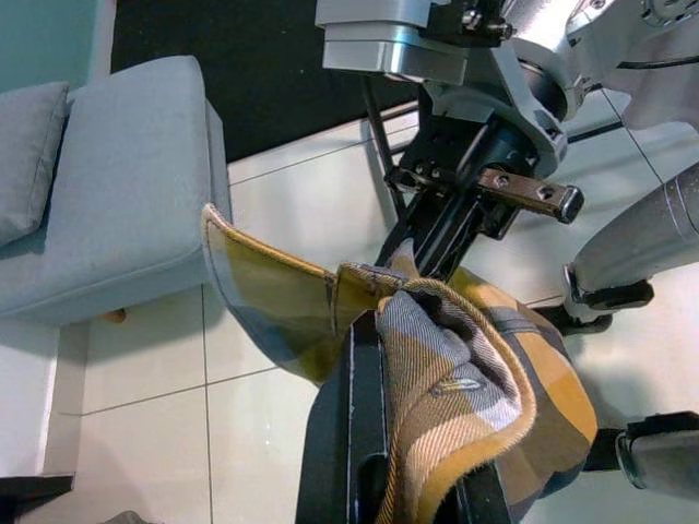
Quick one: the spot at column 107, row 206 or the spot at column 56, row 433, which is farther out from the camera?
The spot at column 56, row 433
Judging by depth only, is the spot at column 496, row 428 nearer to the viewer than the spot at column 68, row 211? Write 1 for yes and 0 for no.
1
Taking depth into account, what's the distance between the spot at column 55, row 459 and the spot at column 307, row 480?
47.5 inches
